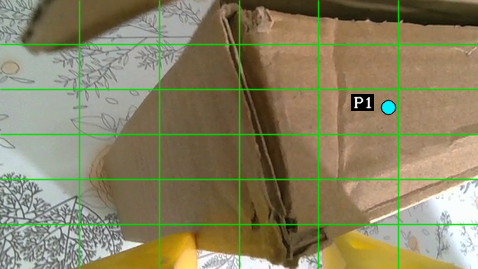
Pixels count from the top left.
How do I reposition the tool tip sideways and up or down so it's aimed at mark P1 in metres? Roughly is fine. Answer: Right 0.03 metres, up 0.04 metres
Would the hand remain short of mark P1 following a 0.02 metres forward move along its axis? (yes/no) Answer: No
